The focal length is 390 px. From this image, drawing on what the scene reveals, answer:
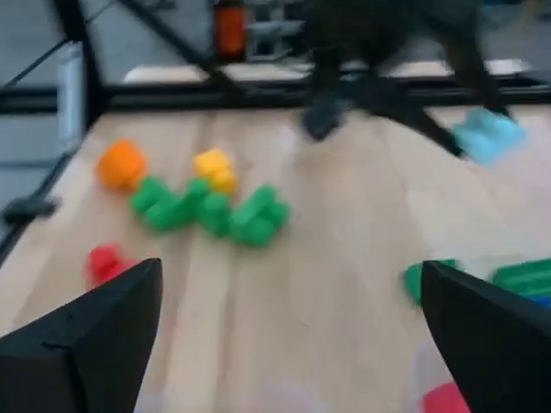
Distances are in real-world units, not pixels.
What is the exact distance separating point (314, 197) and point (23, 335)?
0.385 m

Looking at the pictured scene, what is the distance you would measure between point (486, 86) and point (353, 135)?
0.933ft

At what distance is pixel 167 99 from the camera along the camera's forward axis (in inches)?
23.18

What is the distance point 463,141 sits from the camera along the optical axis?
0.258 m

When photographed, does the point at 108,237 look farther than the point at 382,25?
Yes

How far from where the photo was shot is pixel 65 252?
0.369 m

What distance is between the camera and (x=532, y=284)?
324 millimetres

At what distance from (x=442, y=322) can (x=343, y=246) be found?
28.4cm

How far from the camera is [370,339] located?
1.000ft

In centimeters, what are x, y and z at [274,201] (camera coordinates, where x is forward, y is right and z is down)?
(38.8, -0.2, -0.5)

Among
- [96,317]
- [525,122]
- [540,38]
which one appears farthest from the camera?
[540,38]

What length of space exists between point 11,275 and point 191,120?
1.056ft

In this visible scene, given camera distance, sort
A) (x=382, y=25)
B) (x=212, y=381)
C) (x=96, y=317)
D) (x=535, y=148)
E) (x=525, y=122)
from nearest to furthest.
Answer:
(x=96, y=317), (x=382, y=25), (x=212, y=381), (x=535, y=148), (x=525, y=122)

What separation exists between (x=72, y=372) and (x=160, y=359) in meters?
0.252

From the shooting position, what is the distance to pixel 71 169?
47.6 centimetres

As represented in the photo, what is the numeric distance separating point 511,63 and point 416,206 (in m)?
0.469

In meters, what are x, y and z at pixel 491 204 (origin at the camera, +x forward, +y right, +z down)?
(0.427, 0.235, -0.002)

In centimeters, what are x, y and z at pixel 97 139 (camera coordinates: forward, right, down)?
(53.1, -25.3, -9.6)

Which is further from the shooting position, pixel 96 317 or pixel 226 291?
pixel 226 291

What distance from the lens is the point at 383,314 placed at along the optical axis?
1.055ft

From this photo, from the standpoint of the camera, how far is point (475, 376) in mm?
84

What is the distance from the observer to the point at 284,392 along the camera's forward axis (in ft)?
0.892

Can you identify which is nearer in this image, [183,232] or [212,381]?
[212,381]
